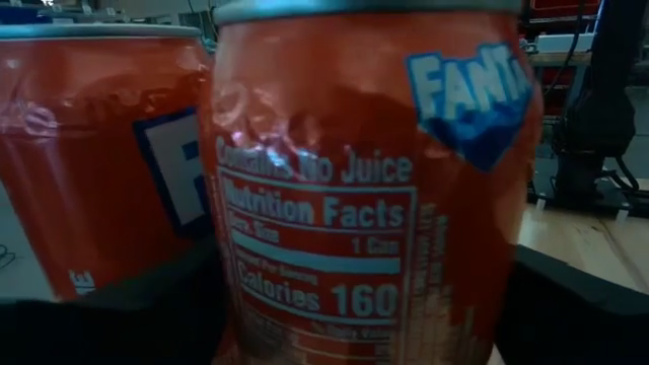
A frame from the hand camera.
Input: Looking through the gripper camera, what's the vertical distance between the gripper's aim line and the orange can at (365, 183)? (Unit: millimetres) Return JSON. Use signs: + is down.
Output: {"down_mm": -37}
